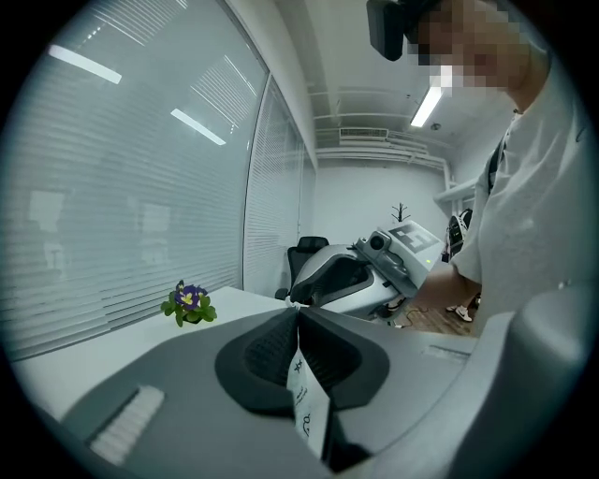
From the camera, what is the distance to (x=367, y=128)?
1.877m

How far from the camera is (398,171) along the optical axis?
2.502 metres

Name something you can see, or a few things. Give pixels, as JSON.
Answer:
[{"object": "white pouch", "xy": [311, 413]}]

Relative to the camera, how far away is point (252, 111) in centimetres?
67.0

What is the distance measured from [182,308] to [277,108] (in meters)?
1.457

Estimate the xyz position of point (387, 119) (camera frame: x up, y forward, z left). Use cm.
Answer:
(226.8, 192.7, -169.3)

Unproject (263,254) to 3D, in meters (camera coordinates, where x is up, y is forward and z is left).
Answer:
(-0.119, 1.002, 0.254)

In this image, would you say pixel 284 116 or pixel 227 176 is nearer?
pixel 227 176

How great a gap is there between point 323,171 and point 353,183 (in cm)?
69.3

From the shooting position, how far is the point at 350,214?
2.727 metres

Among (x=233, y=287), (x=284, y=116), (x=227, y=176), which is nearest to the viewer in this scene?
(x=227, y=176)

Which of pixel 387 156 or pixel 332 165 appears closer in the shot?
pixel 387 156

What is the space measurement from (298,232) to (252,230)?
101.2cm

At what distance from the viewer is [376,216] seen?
2609 millimetres

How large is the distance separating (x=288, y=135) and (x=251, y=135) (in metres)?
0.717

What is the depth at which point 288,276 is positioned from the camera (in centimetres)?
158.1

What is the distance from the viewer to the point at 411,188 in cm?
243.6

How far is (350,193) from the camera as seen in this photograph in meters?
2.737
